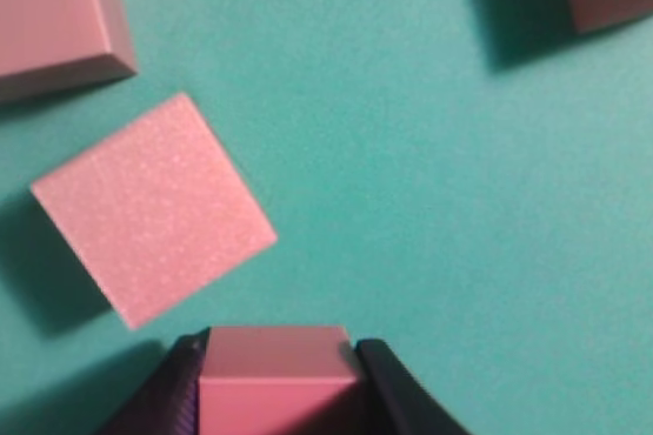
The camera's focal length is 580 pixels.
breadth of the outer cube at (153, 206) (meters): 0.030
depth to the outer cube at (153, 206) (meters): 0.096
